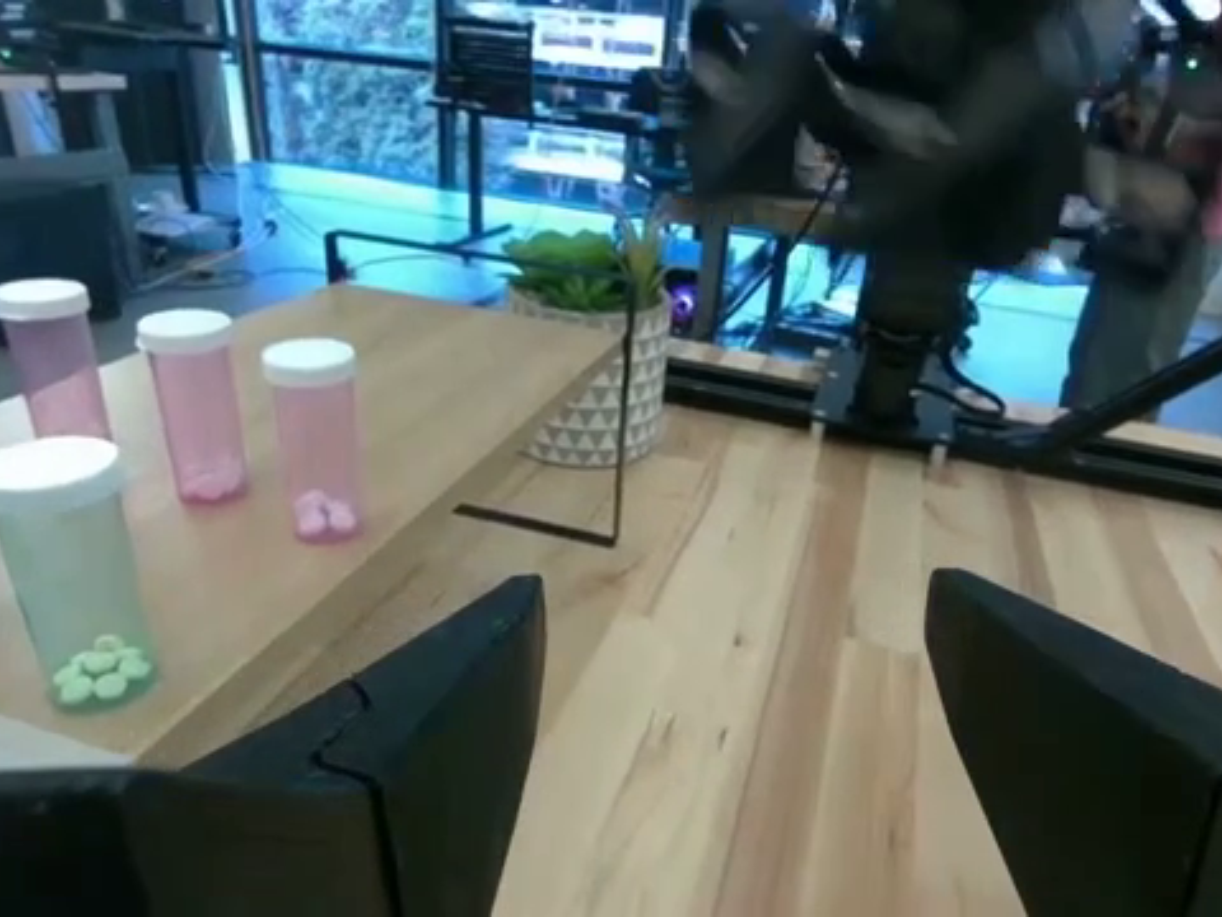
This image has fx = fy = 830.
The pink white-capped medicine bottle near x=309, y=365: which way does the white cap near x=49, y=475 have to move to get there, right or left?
Right.

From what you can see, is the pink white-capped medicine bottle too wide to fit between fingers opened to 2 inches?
No.

